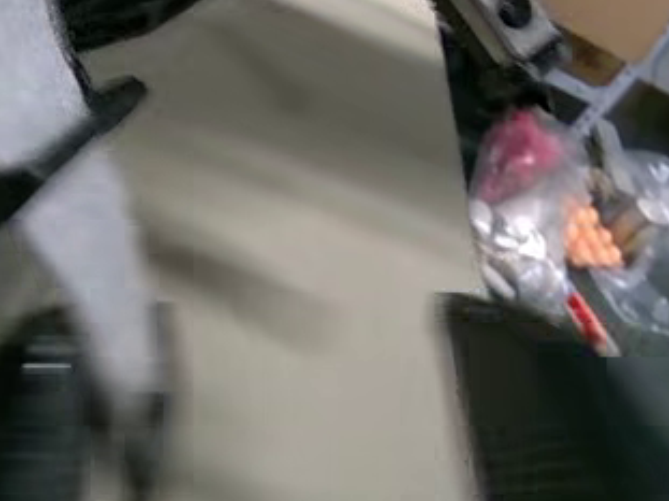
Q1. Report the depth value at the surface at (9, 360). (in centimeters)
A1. The depth is 7.7 cm.

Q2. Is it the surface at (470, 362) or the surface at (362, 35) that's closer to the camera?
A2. The surface at (470, 362) is closest.

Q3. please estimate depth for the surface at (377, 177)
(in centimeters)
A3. Maybe 22.5 cm.

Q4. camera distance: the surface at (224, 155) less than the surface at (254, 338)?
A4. No

